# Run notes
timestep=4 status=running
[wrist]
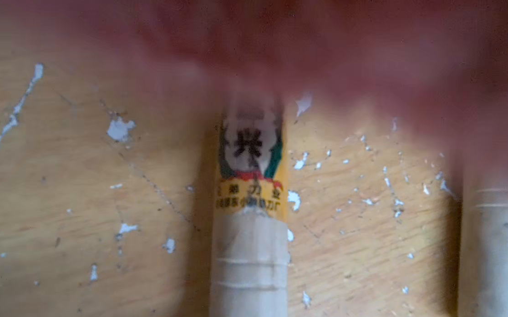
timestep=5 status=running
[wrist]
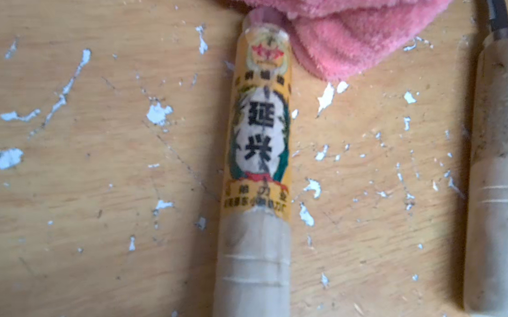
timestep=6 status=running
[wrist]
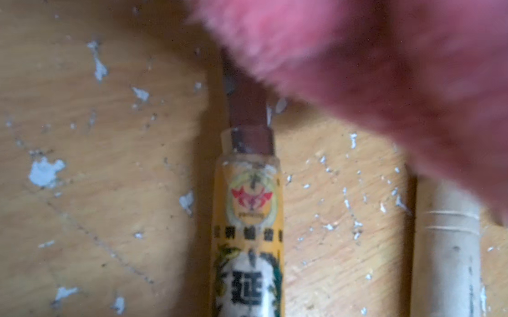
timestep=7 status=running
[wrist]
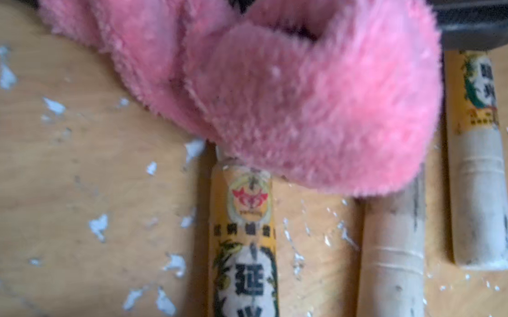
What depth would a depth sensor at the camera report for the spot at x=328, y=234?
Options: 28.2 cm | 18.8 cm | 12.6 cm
12.6 cm
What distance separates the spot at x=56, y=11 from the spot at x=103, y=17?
1.7 cm.
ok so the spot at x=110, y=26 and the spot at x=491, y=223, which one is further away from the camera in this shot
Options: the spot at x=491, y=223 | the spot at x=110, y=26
the spot at x=491, y=223
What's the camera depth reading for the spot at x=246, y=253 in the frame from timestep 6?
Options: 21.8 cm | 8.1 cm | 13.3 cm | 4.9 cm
8.1 cm
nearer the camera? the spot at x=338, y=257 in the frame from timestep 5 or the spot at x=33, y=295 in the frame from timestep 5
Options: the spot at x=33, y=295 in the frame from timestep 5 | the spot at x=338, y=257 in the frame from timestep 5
the spot at x=33, y=295 in the frame from timestep 5
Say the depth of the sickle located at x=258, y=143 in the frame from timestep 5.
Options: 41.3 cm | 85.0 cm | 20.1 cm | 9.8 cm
9.8 cm
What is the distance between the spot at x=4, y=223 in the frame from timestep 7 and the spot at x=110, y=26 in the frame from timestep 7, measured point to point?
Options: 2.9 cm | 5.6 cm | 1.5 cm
5.6 cm
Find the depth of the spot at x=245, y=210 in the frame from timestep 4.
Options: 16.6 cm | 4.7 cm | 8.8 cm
8.8 cm
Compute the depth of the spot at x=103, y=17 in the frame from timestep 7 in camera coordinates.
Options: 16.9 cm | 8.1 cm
8.1 cm
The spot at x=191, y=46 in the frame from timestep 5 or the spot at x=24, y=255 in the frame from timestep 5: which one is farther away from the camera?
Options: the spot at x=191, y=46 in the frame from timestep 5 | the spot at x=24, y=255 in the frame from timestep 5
the spot at x=191, y=46 in the frame from timestep 5
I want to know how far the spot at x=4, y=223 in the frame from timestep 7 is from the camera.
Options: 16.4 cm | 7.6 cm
7.6 cm
